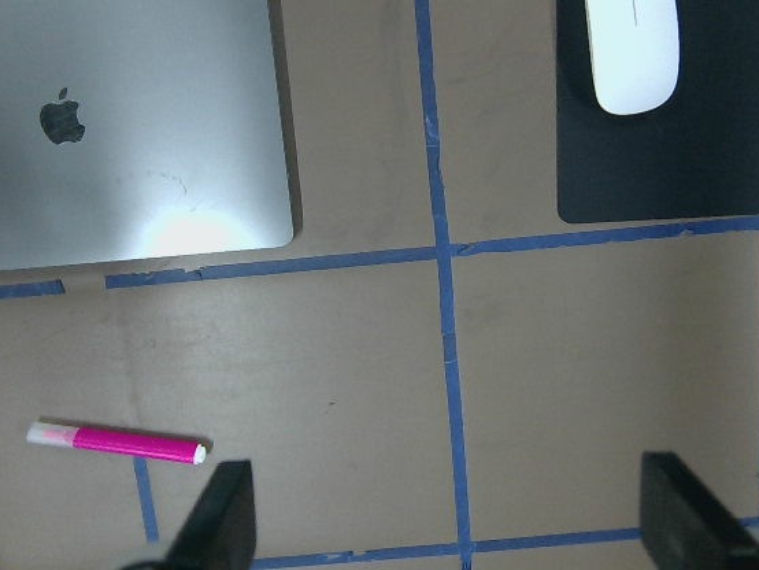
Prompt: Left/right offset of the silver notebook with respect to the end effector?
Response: left by 0.206 meters

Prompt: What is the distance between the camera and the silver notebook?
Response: roughly 0.448 meters

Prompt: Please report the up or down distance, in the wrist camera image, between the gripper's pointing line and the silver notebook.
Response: up by 0.098 meters

